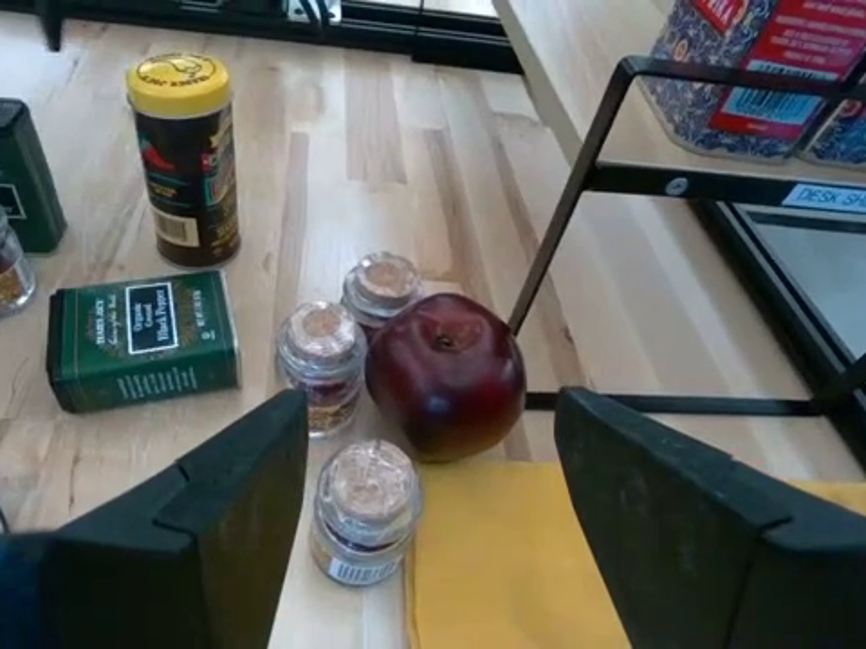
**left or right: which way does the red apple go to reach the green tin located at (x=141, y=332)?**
Left.

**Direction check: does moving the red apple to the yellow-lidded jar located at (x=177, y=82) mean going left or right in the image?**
Left.

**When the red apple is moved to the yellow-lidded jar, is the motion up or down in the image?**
Up.

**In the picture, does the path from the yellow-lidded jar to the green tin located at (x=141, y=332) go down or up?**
Down.

